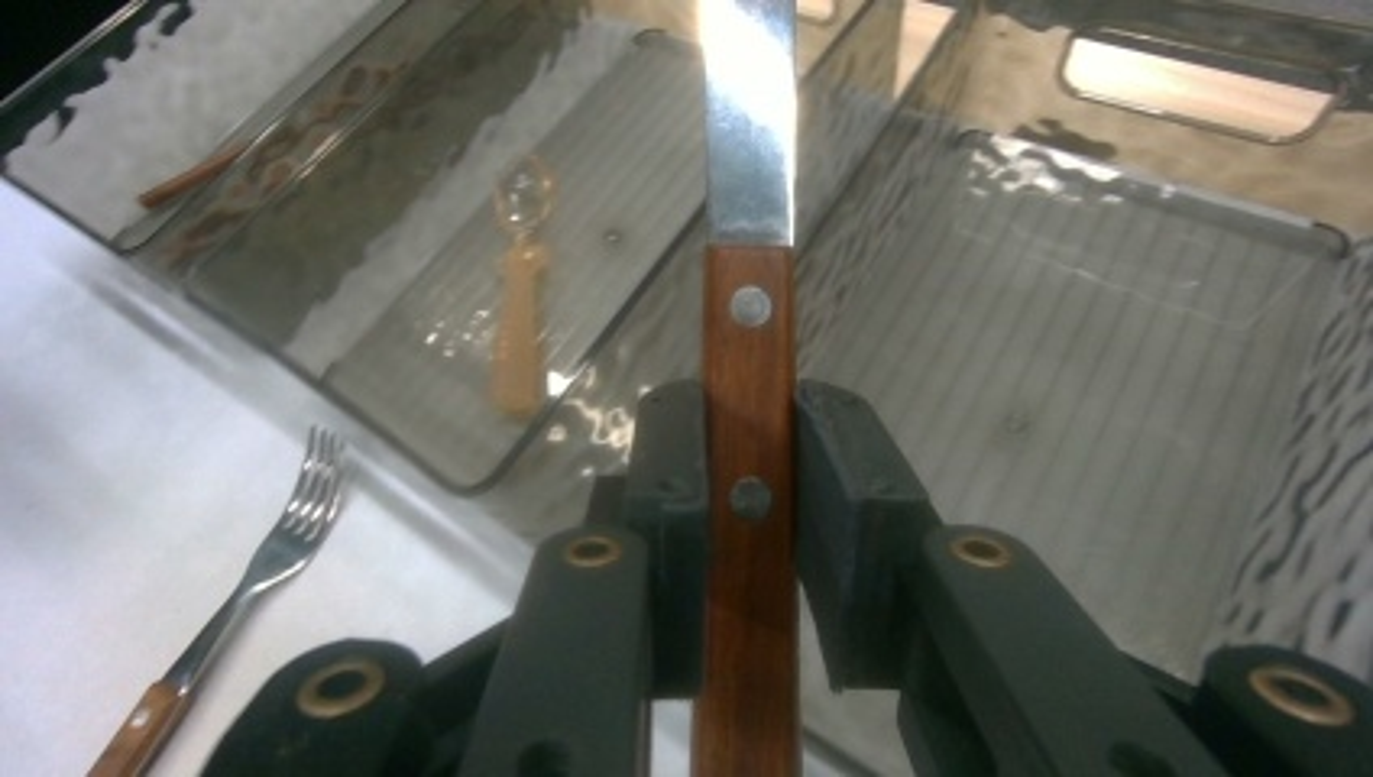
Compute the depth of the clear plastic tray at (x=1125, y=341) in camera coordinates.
around 25.7 cm
